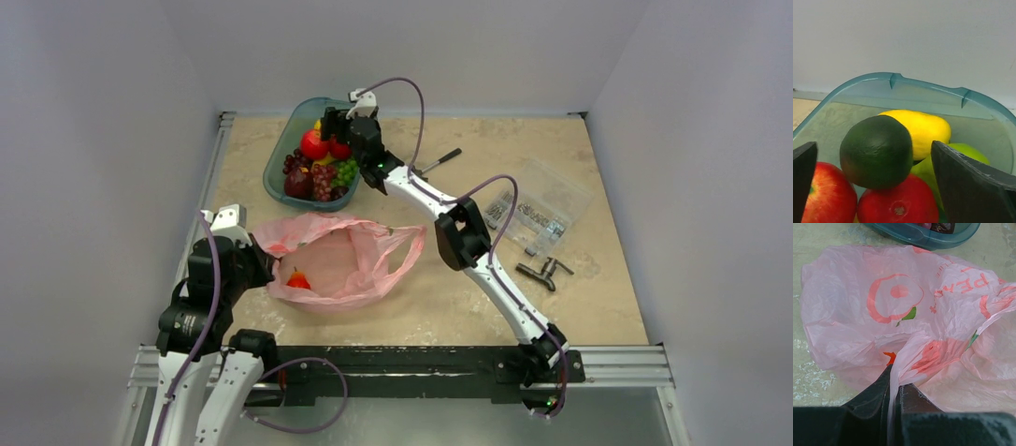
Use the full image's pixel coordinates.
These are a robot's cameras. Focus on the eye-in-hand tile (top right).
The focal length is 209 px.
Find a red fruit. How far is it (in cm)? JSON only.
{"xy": [899, 206], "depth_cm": 16.6}
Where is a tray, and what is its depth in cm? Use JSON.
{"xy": [927, 87], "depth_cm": 26.0}
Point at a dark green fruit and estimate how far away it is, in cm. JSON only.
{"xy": [876, 151], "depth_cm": 15.5}
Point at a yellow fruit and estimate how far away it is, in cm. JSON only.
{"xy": [920, 127], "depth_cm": 24.6}
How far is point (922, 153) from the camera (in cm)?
23.6
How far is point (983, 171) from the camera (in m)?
0.09
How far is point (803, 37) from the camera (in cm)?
35.5
